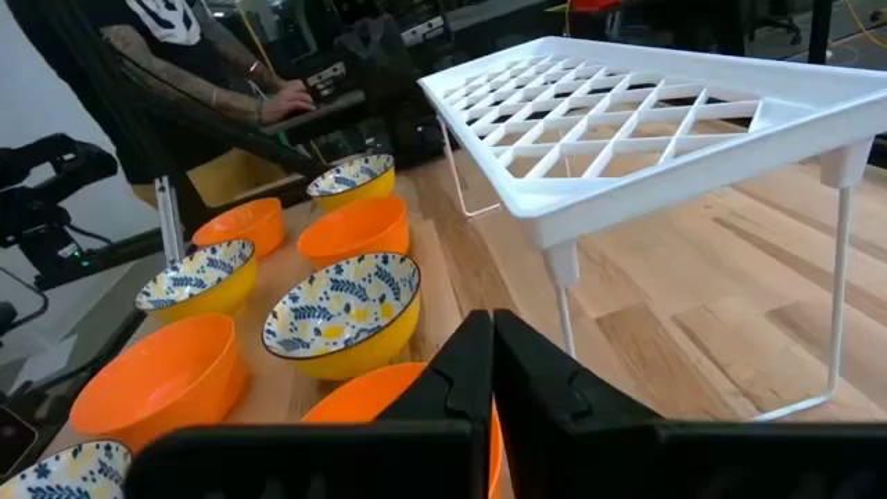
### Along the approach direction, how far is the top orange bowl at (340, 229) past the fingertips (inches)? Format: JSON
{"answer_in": 15.7}

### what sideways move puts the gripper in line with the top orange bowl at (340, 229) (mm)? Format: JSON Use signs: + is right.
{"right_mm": -144}

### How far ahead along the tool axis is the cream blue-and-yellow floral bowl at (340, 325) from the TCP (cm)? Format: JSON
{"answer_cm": 23.9}

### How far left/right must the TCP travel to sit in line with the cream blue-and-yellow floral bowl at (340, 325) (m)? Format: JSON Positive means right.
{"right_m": -0.108}

